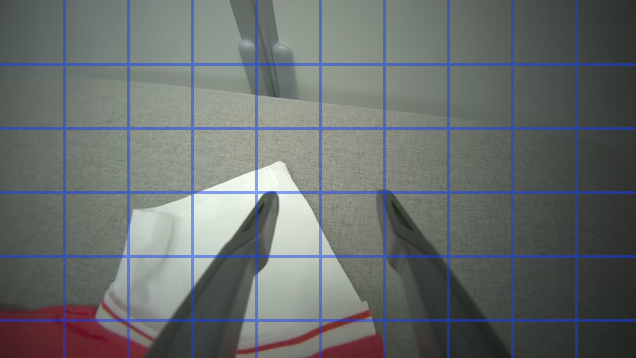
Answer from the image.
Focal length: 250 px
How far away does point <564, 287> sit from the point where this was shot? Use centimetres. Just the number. 16.7
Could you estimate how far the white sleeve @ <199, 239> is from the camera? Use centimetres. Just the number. 16.7
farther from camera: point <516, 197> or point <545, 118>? point <545, 118>
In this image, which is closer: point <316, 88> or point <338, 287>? point <338, 287>
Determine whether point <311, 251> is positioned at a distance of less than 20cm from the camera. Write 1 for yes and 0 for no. 1
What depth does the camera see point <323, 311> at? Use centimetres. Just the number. 15.2
